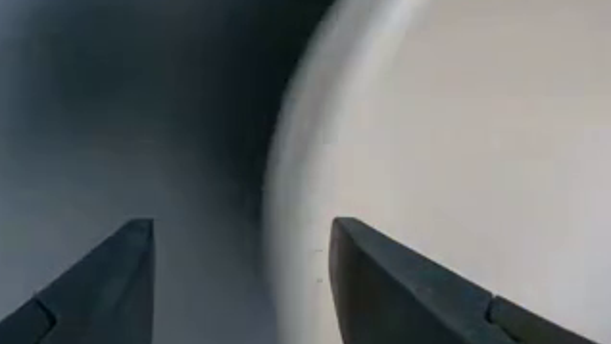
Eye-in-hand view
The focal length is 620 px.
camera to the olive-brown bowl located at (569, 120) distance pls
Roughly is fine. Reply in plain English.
By my estimate, the olive-brown bowl located at (569, 120) is 7 inches from the camera.
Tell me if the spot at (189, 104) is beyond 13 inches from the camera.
No
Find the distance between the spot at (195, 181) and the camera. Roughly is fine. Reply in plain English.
In camera coordinates, the spot at (195, 181) has a depth of 6 inches.
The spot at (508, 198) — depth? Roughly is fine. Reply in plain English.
The image puts the spot at (508, 198) at a depth of 7 inches.
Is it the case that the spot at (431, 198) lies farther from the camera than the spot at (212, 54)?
Yes
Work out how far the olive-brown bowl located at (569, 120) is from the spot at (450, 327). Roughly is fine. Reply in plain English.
distance from the olive-brown bowl located at (569, 120) to the spot at (450, 327) is roughly 5 inches
